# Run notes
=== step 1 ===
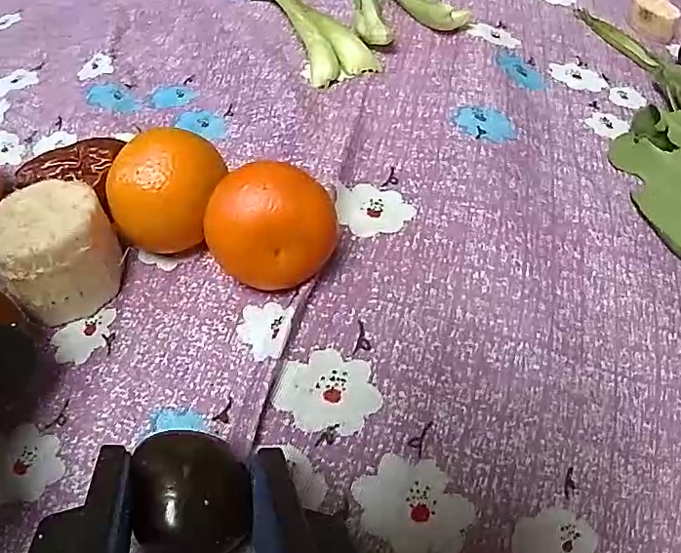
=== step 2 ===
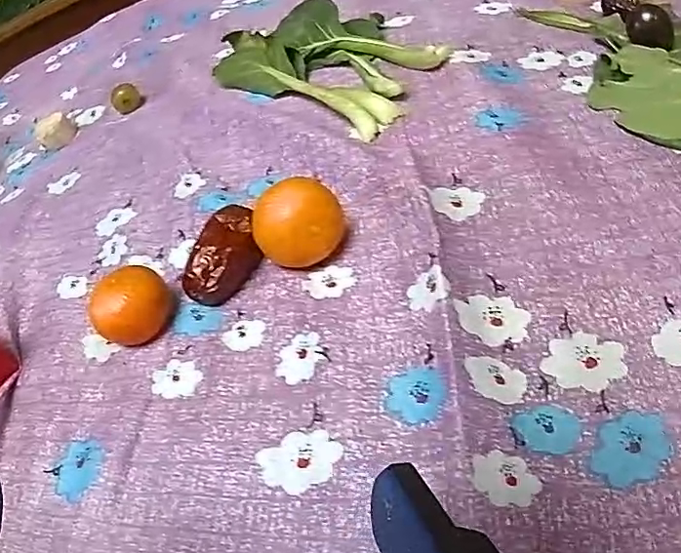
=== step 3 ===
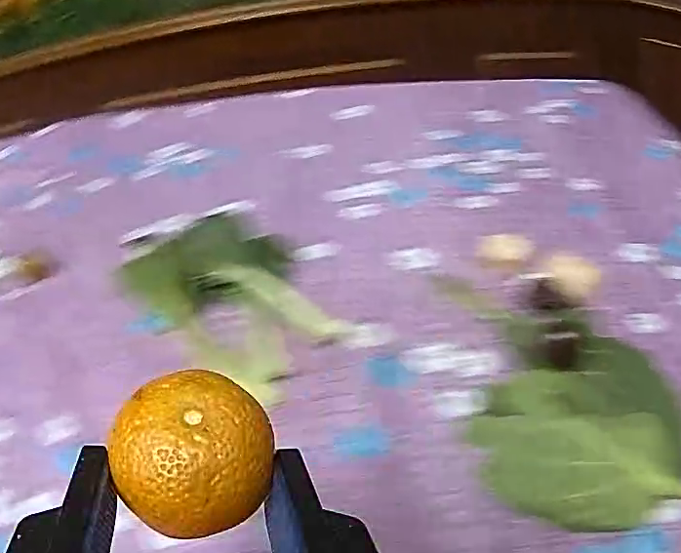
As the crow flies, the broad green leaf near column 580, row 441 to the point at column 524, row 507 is 41 millimetres.
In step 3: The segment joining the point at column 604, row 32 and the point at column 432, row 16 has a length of 424 millimetres.
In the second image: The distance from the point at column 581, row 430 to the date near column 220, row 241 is 153 millimetres.
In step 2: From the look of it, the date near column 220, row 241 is 237 millimetres from the camera.
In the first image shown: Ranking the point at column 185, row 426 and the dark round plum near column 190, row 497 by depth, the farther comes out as the point at column 185, row 426.
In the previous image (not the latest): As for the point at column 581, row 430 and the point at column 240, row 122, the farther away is the point at column 240, row 122.
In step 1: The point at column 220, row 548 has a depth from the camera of 108 millimetres.
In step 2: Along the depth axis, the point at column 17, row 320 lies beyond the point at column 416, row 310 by 63 millimetres.
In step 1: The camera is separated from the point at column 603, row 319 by 160 millimetres.
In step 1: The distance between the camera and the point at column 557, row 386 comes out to 146 millimetres.
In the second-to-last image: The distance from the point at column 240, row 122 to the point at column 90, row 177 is 113 millimetres.
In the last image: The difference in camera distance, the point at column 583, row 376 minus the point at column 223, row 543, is 60 millimetres.
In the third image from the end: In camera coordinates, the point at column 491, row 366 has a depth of 149 millimetres.
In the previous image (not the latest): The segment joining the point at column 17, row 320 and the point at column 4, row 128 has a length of 342 millimetres.
